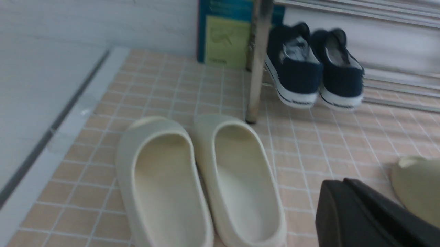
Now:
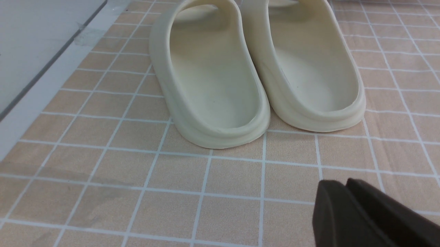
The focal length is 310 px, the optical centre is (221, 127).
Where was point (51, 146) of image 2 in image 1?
out of view
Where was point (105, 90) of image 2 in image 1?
[75, 205]
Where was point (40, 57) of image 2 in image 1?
[13, 161]
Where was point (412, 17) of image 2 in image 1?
[328, 136]
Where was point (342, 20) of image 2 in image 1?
[275, 135]
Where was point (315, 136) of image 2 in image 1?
out of view
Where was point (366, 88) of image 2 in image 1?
[287, 209]
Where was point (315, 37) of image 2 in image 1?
[252, 162]
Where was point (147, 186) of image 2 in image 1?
out of view
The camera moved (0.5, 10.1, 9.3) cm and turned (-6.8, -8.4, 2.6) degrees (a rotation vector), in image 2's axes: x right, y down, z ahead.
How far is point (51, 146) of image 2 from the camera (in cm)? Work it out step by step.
Same point in image 1: out of view, so can't triangulate
Depth ≈ 29.2 cm
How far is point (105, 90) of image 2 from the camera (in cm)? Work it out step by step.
Same point in image 1: (75, 205)
Lens distortion: small
With the camera's turn undone = (75, 205) rotated by (6.8, 8.4, -2.6) degrees = (132, 169)
Shift in y = 169 - 90 = 79 px
Pixels from centre = 169 - 127 = 42 px
Depth = (focal length × move down - pixels from centre × move ahead) / shift = (310 × 10.1 - 42 × 9.3) / 79 = (3131 - 390.6) / 79 = 2740.4 / 79 = 34.7 cm
